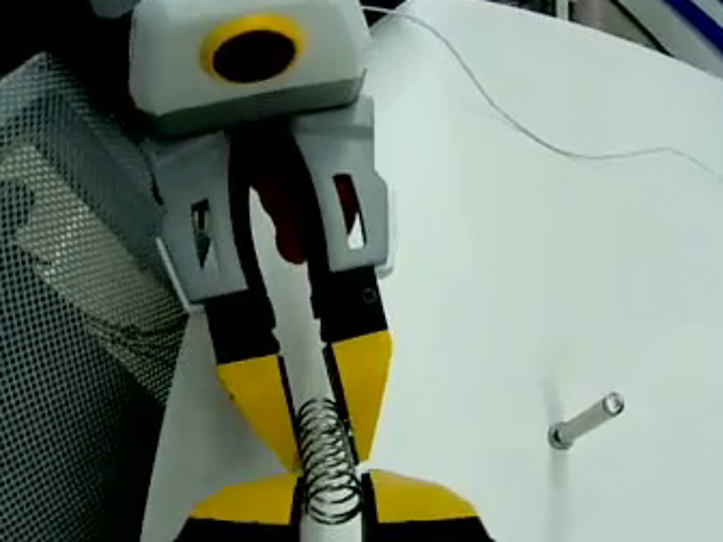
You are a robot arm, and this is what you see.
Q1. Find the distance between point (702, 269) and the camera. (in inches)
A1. Roughly 12.8 inches.

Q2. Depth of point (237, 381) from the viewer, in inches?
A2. Approximately 5.6 inches.

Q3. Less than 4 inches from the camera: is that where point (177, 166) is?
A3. no

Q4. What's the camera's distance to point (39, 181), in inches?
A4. Its depth is about 7.1 inches.

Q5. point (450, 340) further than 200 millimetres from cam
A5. yes

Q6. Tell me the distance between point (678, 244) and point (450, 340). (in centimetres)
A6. The distance is about 25.4 centimetres.

